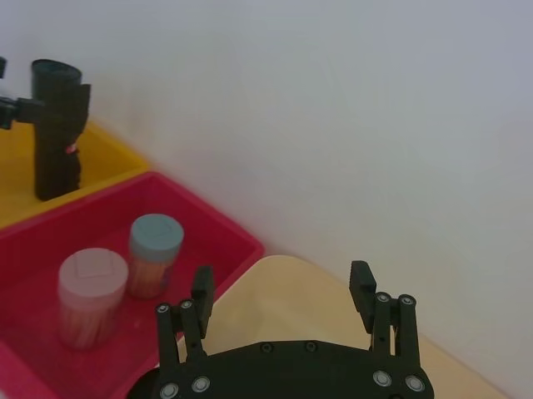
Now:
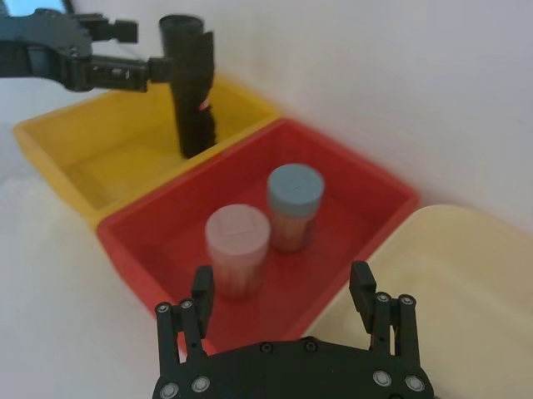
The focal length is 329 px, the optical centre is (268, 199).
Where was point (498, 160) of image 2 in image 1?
[344, 209]
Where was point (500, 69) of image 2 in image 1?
[342, 140]
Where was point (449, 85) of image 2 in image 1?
[309, 147]
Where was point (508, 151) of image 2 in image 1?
[350, 202]
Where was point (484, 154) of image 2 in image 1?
[335, 203]
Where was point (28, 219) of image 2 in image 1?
out of view
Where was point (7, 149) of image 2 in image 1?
out of view
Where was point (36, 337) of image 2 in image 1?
out of view
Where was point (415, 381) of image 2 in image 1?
on the gripper
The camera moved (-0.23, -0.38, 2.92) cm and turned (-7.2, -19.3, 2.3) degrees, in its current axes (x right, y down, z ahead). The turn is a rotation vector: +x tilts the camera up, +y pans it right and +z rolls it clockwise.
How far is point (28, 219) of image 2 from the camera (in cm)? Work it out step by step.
Same point in image 1: out of view, so can't triangulate
Estimated depth ~ 35.1 cm
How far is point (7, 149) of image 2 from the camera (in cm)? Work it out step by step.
Same point in image 1: out of view, so can't triangulate
Estimated depth ~ 41.1 cm
